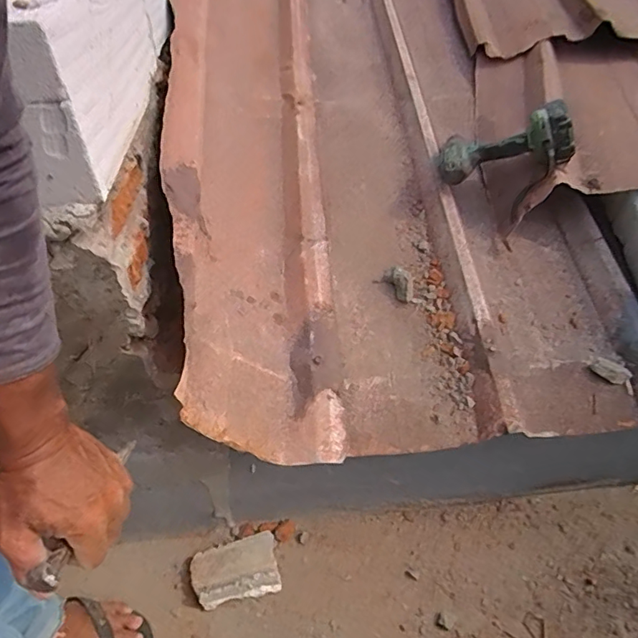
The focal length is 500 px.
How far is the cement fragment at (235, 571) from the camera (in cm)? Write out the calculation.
Edges: (190, 585), (277, 561)
Real size across the view: about 14.1 cm
Size in pixels = sqrt((277 - 190)^2 + (585 - 561)^2) = 90 px
Depth = focal length * real size / size in pixels = 500 * 14.1 / 90 = 78.3 cm
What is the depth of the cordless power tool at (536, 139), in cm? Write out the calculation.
Edges: (438, 172), (573, 127)
Real size across the view: about 25.4 cm
Size in pixels = sqrt((573 - 438)^2 + (172 - 127)^2) = 142 px
Depth = focal length * real size / size in pixels = 500 * 25.4 / 142 = 89.4 cm
